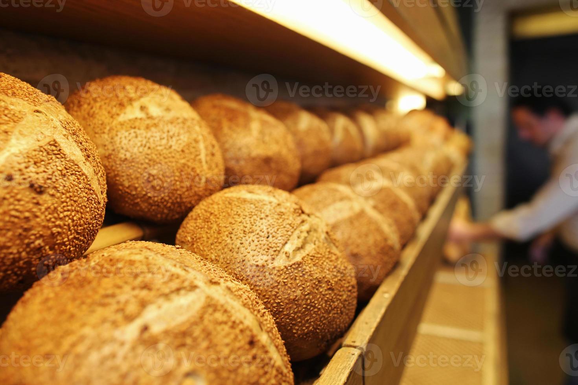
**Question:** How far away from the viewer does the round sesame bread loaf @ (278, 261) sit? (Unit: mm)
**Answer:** Looking through the camera, the round sesame bread loaf @ (278, 261) is about 537 millimeters away.

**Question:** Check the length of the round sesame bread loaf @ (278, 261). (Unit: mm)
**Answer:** Tip to tip, the round sesame bread loaf @ (278, 261) measures about 210 millimeters.

